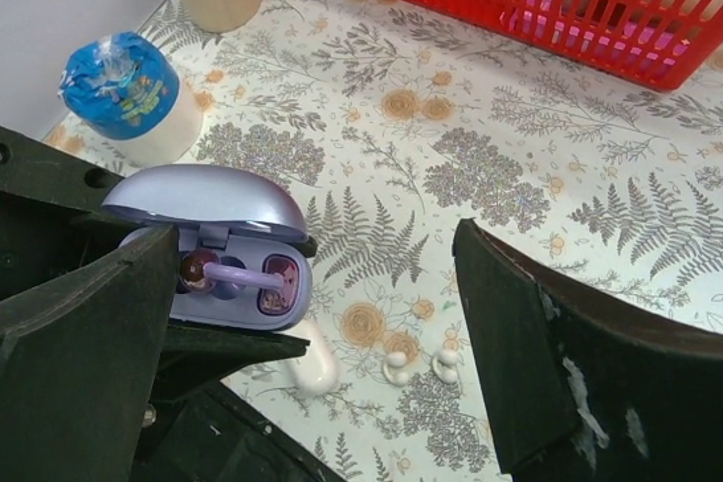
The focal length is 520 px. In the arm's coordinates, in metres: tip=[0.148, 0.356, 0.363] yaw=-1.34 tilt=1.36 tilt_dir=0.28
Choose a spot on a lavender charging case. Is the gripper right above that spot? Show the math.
Lavender charging case: at (232, 212)
Where the gripper would land: (413, 376)
Offset right in the image ≈ -0.021 m
Offset up in the image ≈ 0.005 m
Image right, in the arm's axes = (cos(yaw), sin(yaw)) = (cos(-1.34), sin(-1.34)) = (0.229, -0.973)
Image up, in the arm's axes = (-sin(yaw), cos(yaw)) = (0.973, 0.229)
Move = offset right × image right + offset up × image up = -0.021 × (0.229, -0.973) + 0.005 × (0.973, 0.229) = (0.000, 0.022) m
Target = tip + move = (0.148, 0.356) + (0.000, 0.022) = (0.148, 0.378) m
Length of the move = √(0.000² + 0.022²) = 0.022 m
Lined up (within 0.02 m)? 0.022 ≥ 0.02, so no
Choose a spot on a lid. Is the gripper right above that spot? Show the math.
Lid: at (191, 195)
Where the gripper would land: (413, 376)
Offset right in the image ≈ -0.034 m
Offset up in the image ≈ 0.010 m
Image right, in the arm's axes = (cos(yaw), sin(yaw)) = (cos(-1.34), sin(-1.34)) = (0.229, -0.973)
Image up, in the arm's axes = (-sin(yaw), cos(yaw)) = (0.973, 0.229)
Move = offset right × image right + offset up × image up = -0.034 × (0.229, -0.973) + 0.010 × (0.973, 0.229) = (0.002, 0.035) m
Target = tip + move = (0.148, 0.356) + (0.002, 0.035) = (0.150, 0.391) m
Length of the move = √(0.002² + 0.035²) = 0.035 m
Lined up (within 0.02 m)? 0.035 ≥ 0.02, so no
